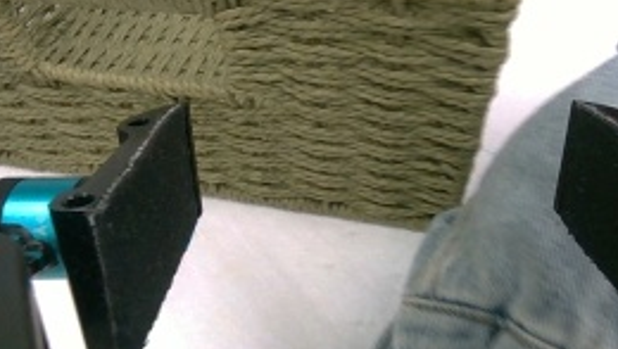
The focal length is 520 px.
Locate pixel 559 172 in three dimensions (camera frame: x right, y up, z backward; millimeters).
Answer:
(58, 1, -116)

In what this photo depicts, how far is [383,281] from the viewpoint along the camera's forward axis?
213 mm

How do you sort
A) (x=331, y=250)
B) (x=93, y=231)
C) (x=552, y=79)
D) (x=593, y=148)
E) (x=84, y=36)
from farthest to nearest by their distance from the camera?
(x=84, y=36) → (x=552, y=79) → (x=331, y=250) → (x=593, y=148) → (x=93, y=231)

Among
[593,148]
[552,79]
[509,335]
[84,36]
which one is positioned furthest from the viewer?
[84,36]

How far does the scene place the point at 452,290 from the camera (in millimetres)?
131

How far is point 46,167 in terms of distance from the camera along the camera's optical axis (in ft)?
0.84

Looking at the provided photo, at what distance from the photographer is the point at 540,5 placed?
0.33 metres

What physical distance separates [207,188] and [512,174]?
0.482 feet

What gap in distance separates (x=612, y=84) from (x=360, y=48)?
0.07 m

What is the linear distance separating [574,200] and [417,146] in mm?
91

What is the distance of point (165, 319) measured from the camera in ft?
0.69

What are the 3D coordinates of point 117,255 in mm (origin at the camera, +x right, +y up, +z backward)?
(-28, -12, -77)

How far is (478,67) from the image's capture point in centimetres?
15.5

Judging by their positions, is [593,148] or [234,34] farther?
[234,34]

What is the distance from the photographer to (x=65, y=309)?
0.21m

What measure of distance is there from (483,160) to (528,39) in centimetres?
10.8

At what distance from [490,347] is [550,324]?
1.5cm

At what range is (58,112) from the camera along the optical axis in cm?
22.3

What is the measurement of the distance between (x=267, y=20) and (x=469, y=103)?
7.0 centimetres

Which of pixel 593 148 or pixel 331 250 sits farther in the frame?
pixel 331 250

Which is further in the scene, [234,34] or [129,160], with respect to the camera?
[234,34]

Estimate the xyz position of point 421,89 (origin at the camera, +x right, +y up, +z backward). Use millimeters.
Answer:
(37, 28, -168)

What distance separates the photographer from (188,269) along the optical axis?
223 millimetres
